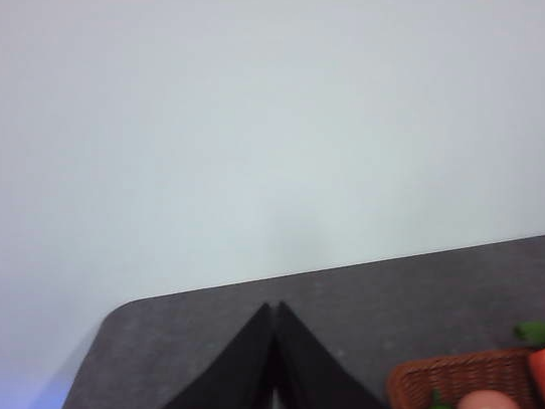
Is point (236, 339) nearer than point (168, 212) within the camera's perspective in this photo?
Yes

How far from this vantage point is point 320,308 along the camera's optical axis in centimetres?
70.9

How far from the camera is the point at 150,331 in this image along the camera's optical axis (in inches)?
28.56

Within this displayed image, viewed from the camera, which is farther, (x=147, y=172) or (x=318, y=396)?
(x=147, y=172)

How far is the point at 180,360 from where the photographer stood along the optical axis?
2.147 feet

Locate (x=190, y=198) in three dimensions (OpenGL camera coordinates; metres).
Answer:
(-0.133, 0.010, -0.741)

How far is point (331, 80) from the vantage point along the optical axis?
0.689 meters

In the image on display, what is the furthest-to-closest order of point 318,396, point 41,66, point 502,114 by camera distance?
point 502,114, point 41,66, point 318,396

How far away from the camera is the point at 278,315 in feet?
0.370

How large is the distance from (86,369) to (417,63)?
66.4 centimetres

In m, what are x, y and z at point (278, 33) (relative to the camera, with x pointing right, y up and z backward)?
(0.008, 0.247, -0.661)

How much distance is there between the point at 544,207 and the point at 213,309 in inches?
23.08

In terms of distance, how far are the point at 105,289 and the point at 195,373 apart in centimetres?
26.4

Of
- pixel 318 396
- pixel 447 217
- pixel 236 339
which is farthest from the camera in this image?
pixel 447 217

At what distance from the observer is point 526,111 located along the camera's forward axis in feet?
2.361

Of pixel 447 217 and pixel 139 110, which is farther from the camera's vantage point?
pixel 447 217

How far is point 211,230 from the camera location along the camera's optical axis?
76.4 centimetres

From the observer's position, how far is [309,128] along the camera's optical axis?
2.334 feet

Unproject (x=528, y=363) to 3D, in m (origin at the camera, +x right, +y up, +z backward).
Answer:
(0.267, -0.166, -0.476)

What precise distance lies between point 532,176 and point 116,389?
0.721m

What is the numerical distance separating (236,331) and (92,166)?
0.339 metres

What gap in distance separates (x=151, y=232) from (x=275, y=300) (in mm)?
234

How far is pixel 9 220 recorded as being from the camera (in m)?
0.739
